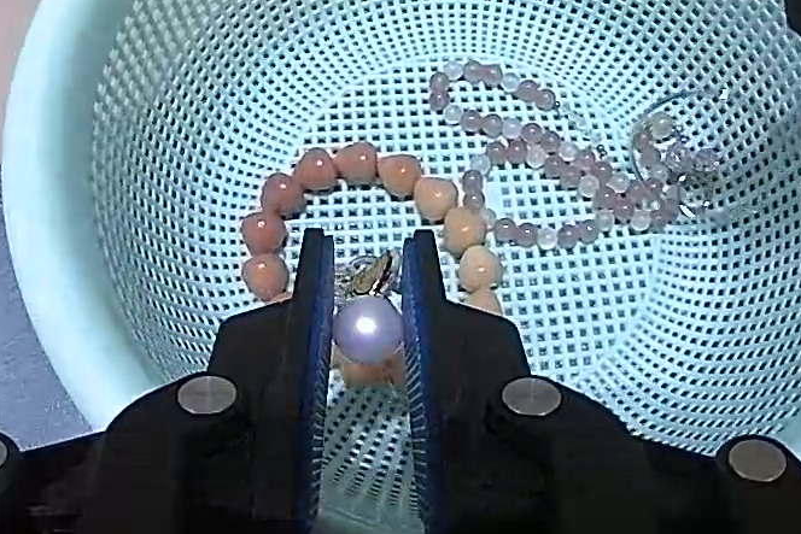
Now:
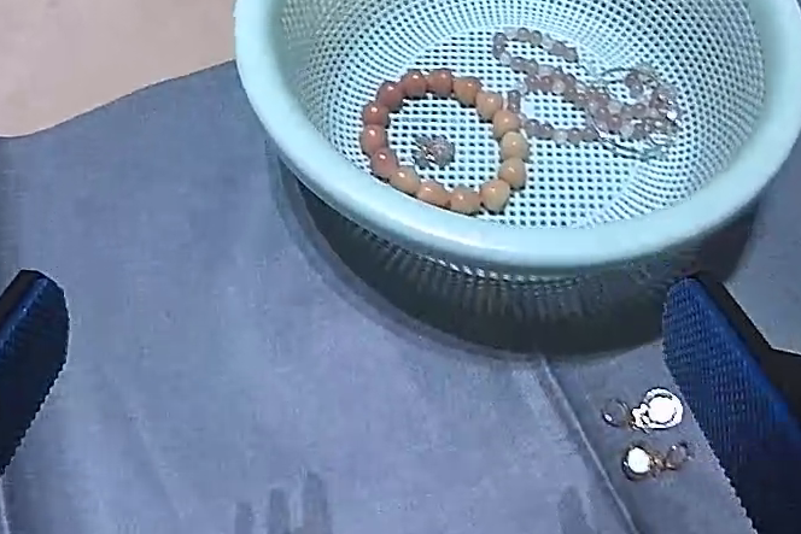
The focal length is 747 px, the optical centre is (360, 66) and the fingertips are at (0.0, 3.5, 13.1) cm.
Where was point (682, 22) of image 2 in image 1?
[699, 38]
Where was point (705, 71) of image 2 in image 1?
[744, 116]
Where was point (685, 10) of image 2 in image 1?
[704, 19]
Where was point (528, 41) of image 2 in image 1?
[483, 81]
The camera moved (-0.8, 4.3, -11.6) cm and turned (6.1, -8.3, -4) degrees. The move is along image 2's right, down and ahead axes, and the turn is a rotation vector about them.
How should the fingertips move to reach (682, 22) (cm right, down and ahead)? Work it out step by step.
Same point in image 1: (699, 38)
Lens distortion: significant, but it mostly cancels in the depth
Without the rotation = (699, 38) rotated by (-6.1, 8.3, 4) degrees = (840, 148)
Disparity in x = 840 - 682 = 158 px
Pixels from centre = 840 - 360 = 480 px
Depth = (focal length × move right - pixels from centre × move ahead) / disparity = (747 × (-0.8) - 480 × (-11.6)) / 158 = (-597.6 - (-5568)) / 158 = 4970.4 / 158 = 31.5 cm
Right of the camera ≈ 14.5 cm
Down from the camera ≈ -2.0 cm
From the fingertips = (right, down, depth) - fingertips = (14.5, -2.0, 31.5) - (0.0, 3.5, 13.1) = (14.5, -5.5, 18.4) cm
Between the fingers? no
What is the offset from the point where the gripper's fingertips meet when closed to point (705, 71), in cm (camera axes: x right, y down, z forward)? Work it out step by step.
Same point in image 1: (744, 116)
Lens distortion: significant, but it mostly cancels in the depth
Without the rotation = (744, 116) rotated by (-6.1, 8.3, 4) degrees = (893, 239)
Disparity in x = 893 - 705 = 188 px
Pixels from centre = 893 - 360 = 533 px
Depth = (focal length × move right - pixels from centre × move ahead) / disparity = (747 × (-0.8) - 533 × (-11.6)) / 188 = (-597.6 - (-6182.8)) / 188 = 5585.2 / 188 = 29.7 cm
Right of the camera ≈ 14.8 cm
Down from the camera ≈ 0.2 cm
From the fingertips = (right, down, depth) - fingertips = (14.8, 0.2, 29.7) - (0.0, 3.5, 13.1) = (14.8, -3.3, 16.6) cm
Between the fingers? no
